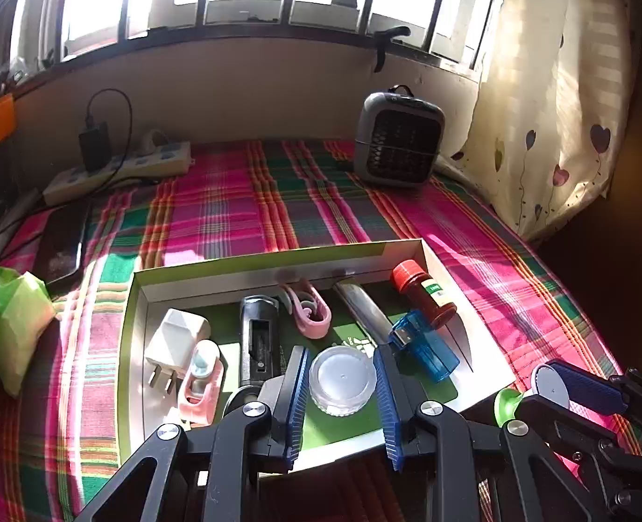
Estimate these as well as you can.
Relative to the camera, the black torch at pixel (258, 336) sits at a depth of 17 cm.
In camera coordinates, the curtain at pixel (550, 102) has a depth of 37 cm.
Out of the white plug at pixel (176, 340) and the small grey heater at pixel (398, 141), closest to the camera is the white plug.
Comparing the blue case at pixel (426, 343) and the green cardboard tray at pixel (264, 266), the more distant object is the green cardboard tray.
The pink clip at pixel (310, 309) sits 20 cm from the camera.
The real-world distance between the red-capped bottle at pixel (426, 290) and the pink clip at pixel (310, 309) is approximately 9 cm.
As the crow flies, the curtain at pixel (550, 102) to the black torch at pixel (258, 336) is 65 cm.
